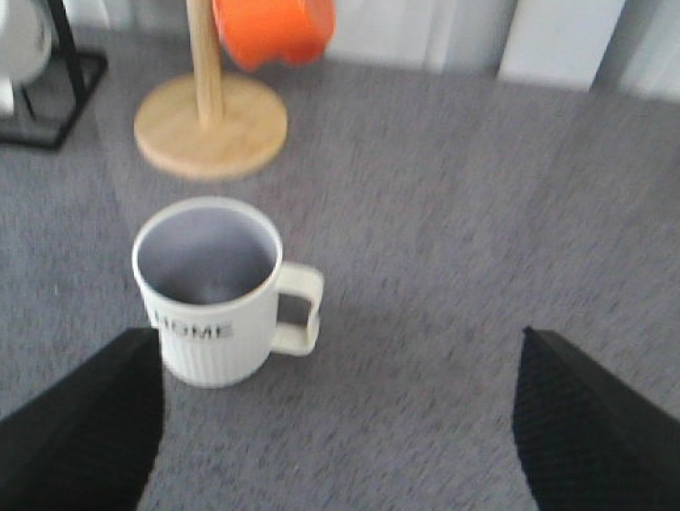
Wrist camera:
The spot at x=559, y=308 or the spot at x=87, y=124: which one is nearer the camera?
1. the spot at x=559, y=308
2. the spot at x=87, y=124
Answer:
1. the spot at x=559, y=308
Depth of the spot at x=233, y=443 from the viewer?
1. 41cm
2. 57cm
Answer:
1. 41cm
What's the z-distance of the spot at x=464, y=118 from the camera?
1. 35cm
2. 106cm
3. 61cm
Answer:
3. 61cm
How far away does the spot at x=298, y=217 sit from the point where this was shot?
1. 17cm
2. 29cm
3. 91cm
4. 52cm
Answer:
4. 52cm
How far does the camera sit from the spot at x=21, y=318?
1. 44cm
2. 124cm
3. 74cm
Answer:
1. 44cm
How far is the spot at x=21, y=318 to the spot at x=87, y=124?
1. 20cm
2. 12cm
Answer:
1. 20cm
